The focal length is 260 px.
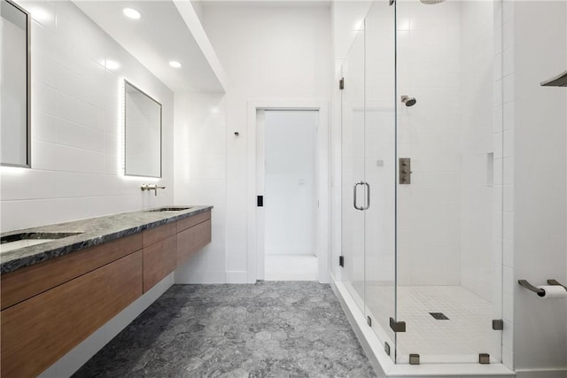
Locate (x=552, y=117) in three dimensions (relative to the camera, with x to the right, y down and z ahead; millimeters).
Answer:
(1378, -368, 1346)

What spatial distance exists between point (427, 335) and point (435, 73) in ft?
6.40

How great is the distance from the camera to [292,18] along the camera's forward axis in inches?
121

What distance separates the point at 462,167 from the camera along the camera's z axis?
6.90 ft

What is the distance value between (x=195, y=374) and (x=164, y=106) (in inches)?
95.7

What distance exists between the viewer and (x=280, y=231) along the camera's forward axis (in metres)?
4.30

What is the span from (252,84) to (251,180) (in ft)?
3.67

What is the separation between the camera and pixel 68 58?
1539 mm

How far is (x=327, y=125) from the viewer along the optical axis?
3033mm

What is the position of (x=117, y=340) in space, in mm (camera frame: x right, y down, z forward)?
(-1173, 1070, 1854)

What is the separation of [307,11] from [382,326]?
129 inches

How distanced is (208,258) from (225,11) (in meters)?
2.87

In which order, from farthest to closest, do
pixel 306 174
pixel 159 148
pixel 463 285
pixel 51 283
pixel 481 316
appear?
pixel 306 174
pixel 159 148
pixel 463 285
pixel 481 316
pixel 51 283

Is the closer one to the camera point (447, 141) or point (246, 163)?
point (447, 141)

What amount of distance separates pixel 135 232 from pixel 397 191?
1.47 meters

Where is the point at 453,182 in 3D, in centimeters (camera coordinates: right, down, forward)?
(137, -5, 212)

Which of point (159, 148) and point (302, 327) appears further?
point (159, 148)

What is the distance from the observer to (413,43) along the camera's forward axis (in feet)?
6.30

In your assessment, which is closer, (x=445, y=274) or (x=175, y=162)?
(x=445, y=274)

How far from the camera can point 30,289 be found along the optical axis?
32.0 inches

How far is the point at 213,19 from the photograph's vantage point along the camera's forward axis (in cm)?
306

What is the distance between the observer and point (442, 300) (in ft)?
7.03

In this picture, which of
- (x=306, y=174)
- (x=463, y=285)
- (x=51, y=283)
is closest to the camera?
(x=51, y=283)
